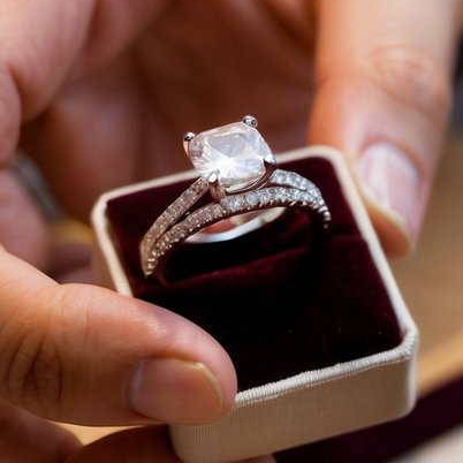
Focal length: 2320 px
Prompt: Distance of the beige box base at pixel 304,388 from the lens?
Response: The camera is 263 mm from the beige box base at pixel 304,388.

Prompt: Which one is deeper in the image, pixel 229,103 or pixel 341,319?
Response: The more distant is pixel 229,103.

Prompt: which one is more distant pixel 263,385 or pixel 28,15
Response: Pixel 28,15, I'd say.

Prompt: I want to know how far the beige box base at pixel 304,388 is from pixel 263,385.
Response: About 5 mm.

